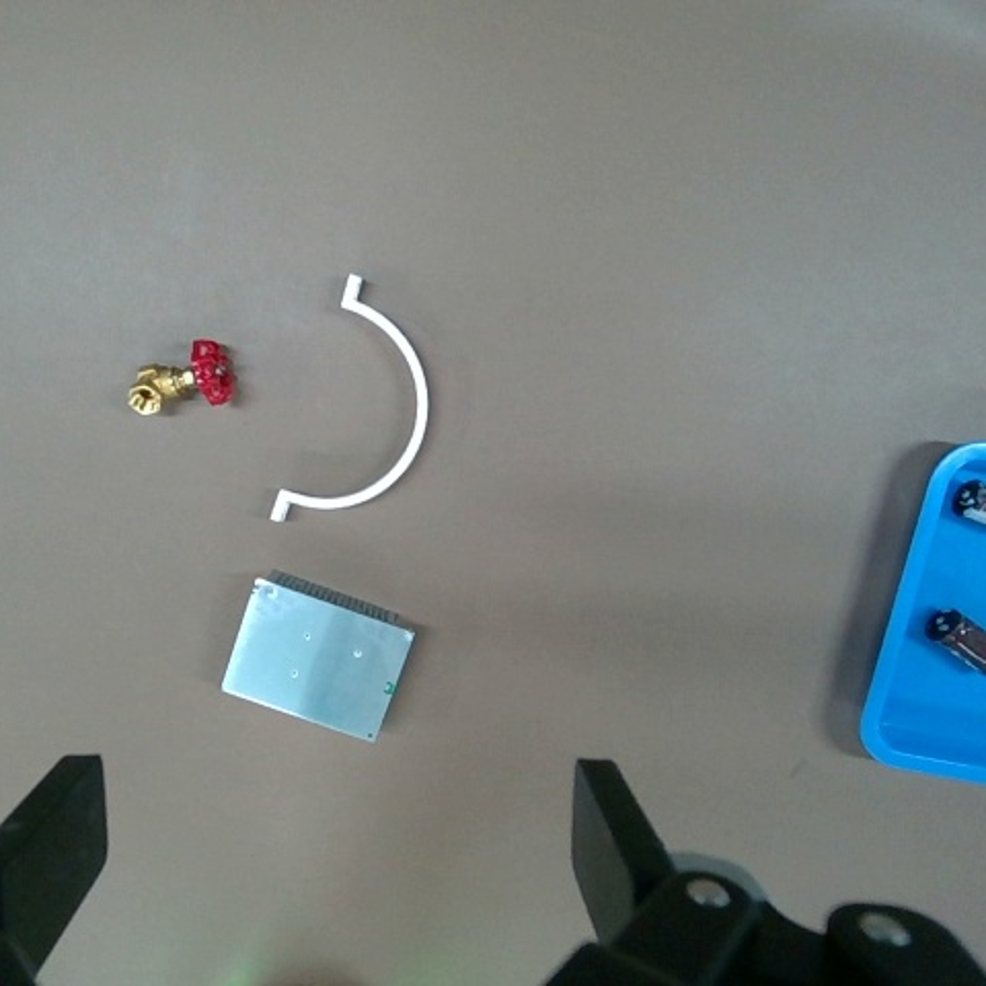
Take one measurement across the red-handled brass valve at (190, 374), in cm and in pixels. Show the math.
Physical span ≈ 7.2 cm
Endpoints: (137, 383), (230, 368)
Span in the image = √((230 − 137)² + (383 − 368)²) = 94 px
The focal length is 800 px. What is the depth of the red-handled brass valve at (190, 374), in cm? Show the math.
Depth = focal length × physical span ÷ span in the image = 800 × 7.2 ÷ 94 = 61.3 cm
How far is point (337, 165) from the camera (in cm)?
60.3
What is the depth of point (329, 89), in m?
0.595
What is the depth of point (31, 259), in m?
0.623
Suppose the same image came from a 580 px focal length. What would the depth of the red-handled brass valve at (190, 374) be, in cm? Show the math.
Depth = focal length × physical span ÷ span in the image = 580 × 7.2 ÷ 94 = 44.4 cm
